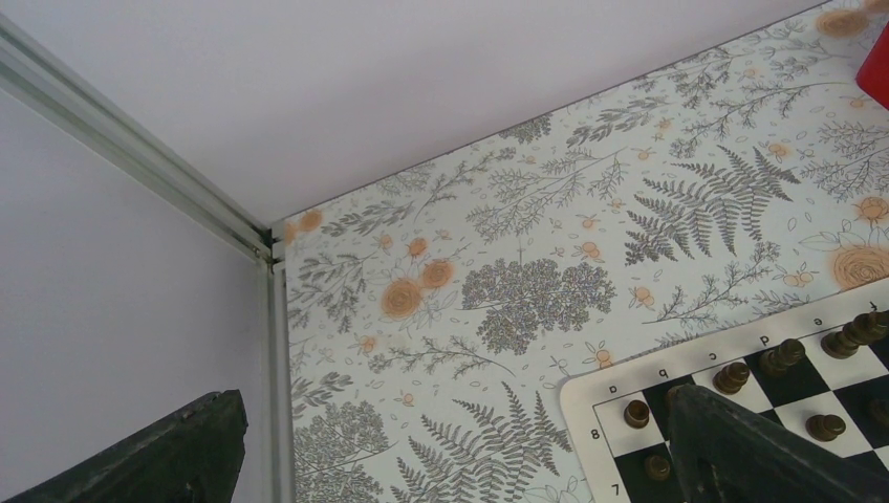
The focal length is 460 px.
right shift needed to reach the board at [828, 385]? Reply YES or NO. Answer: YES.
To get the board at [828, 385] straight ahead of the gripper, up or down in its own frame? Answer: Down.
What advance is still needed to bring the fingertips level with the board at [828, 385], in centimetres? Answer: 16.5 centimetres.
